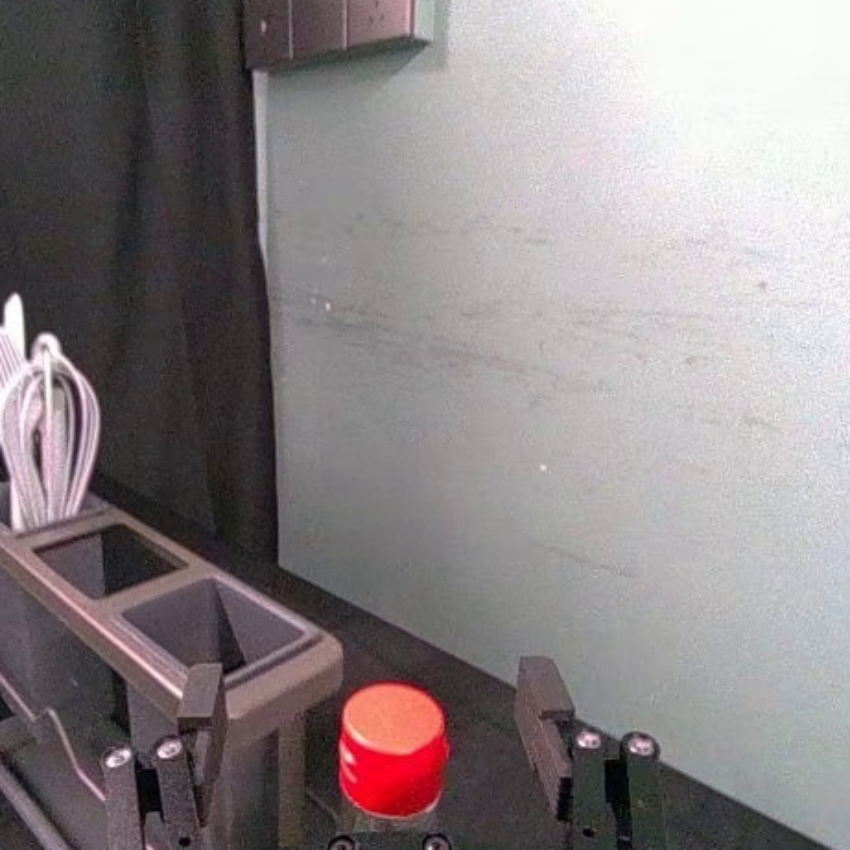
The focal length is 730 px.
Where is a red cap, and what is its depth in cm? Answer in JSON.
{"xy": [393, 747], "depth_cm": 19.2}
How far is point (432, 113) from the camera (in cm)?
76.4
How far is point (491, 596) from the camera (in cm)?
83.8
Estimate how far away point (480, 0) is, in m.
0.701
